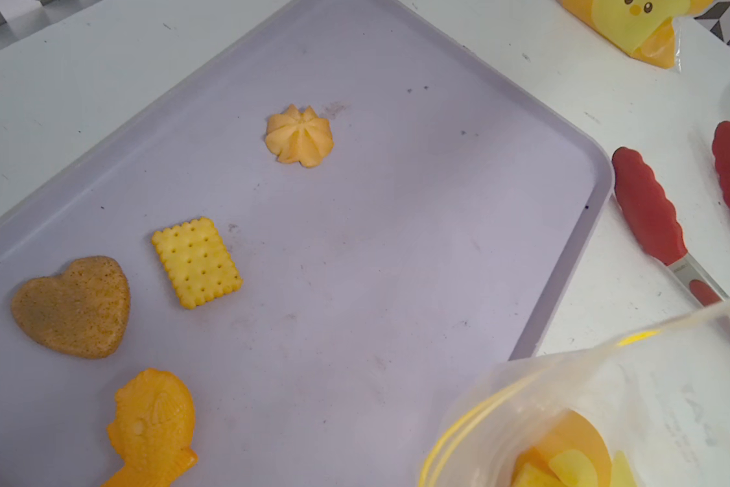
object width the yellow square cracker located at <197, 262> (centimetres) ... 3.6
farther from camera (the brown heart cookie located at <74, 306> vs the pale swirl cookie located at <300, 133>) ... pale swirl cookie
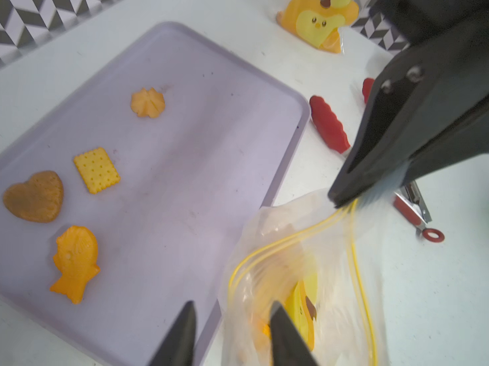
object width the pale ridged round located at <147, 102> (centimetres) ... 4.5
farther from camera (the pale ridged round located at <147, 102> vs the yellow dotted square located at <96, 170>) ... pale ridged round
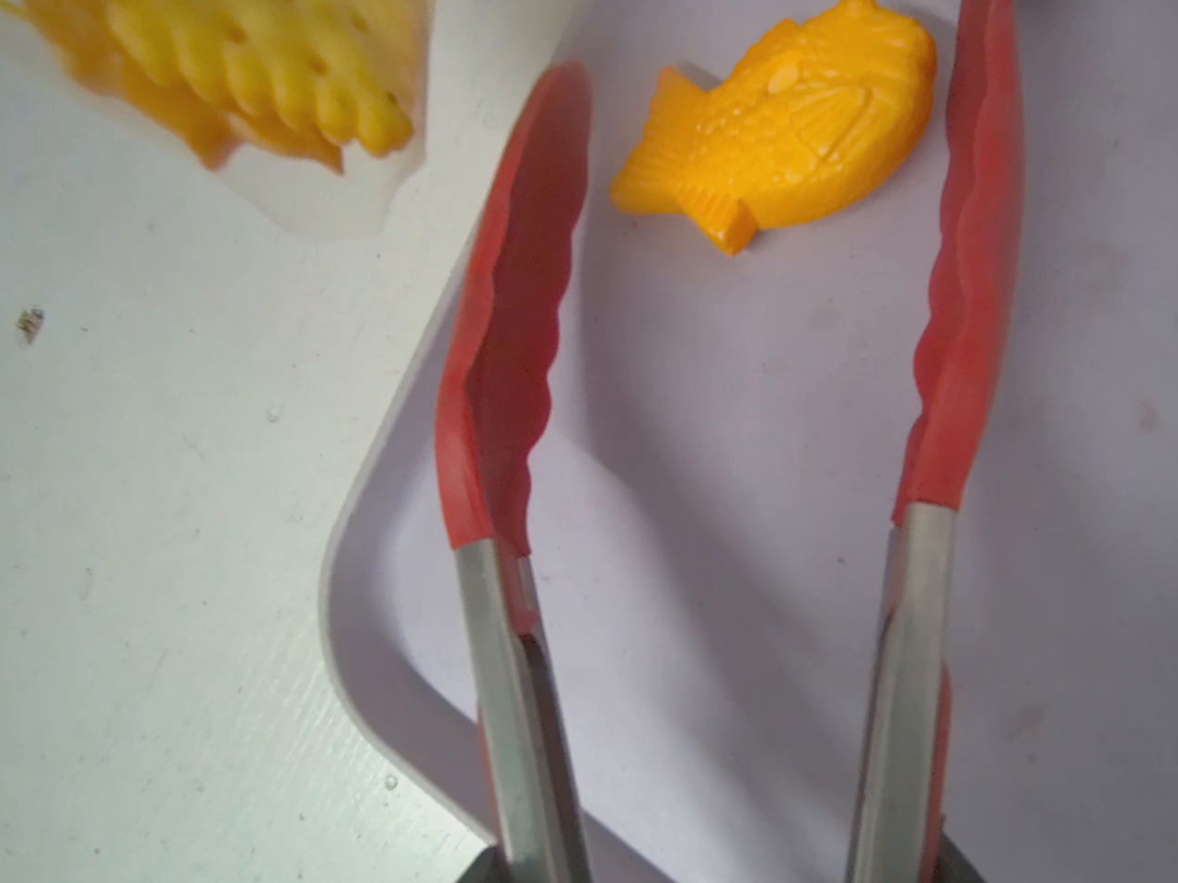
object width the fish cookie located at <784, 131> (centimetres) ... 3.4
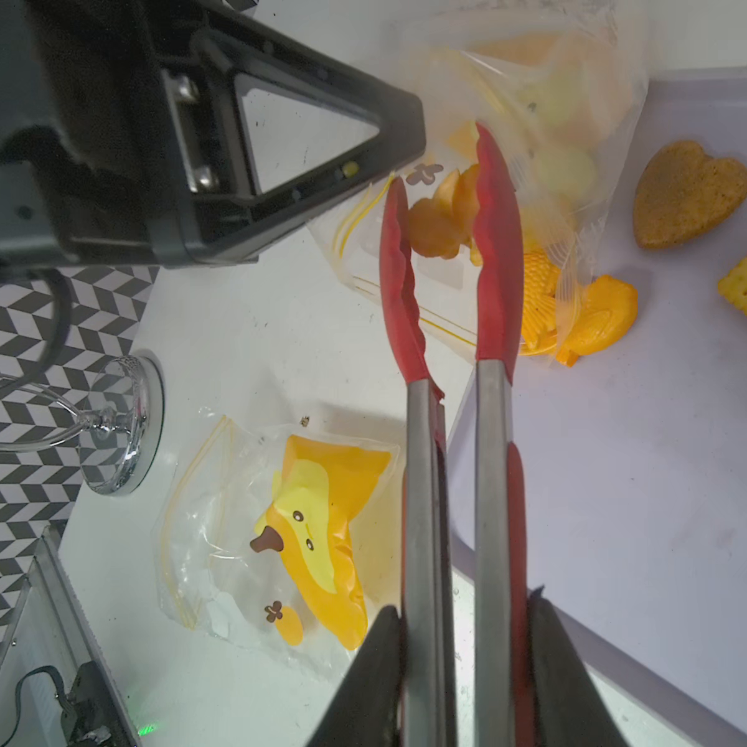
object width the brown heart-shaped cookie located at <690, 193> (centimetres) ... 4.4
